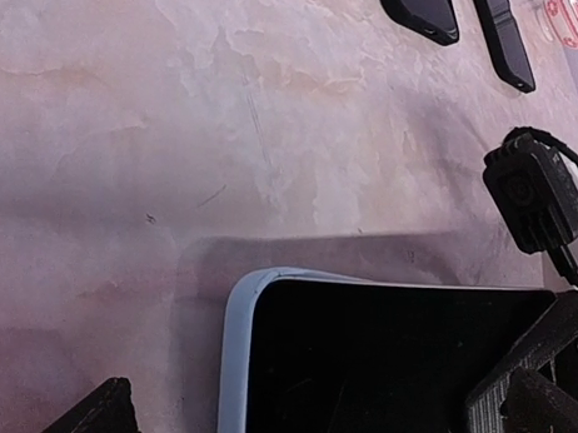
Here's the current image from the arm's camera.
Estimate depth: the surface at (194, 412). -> From the lens, the surface at (194, 412) is about 12.3 centimeters away.
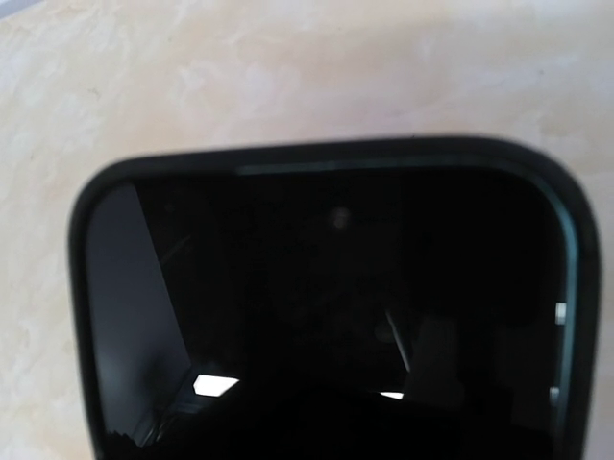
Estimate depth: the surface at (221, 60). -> From the lens, the surface at (221, 60) is about 15.9 centimeters away.
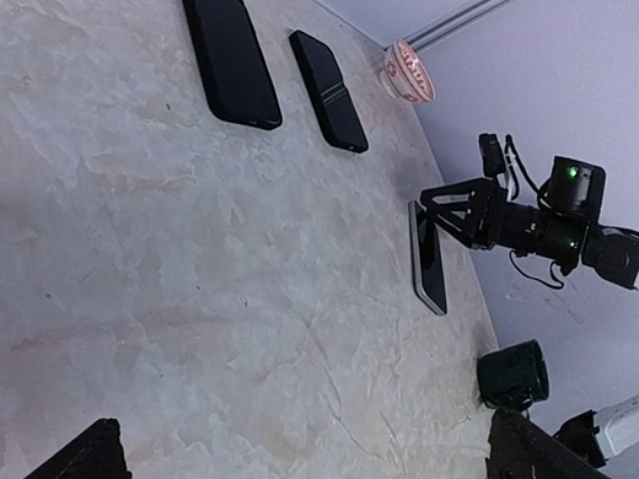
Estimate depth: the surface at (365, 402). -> From the lens, the surface at (365, 402) is about 33.3 centimeters away.
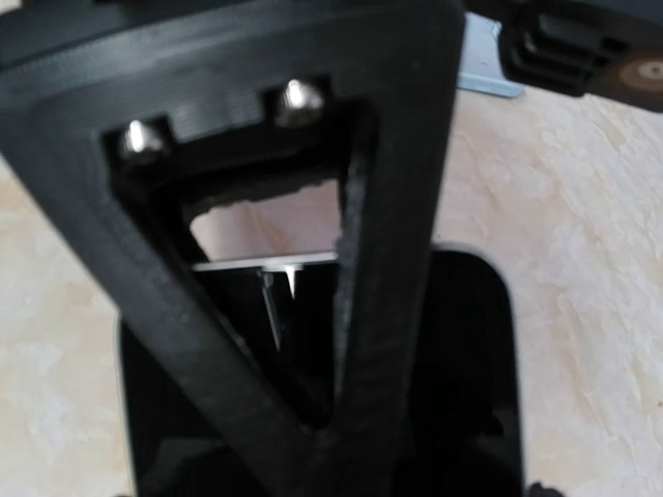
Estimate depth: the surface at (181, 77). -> From the lens, the surface at (181, 77) is about 6.2 centimeters away.
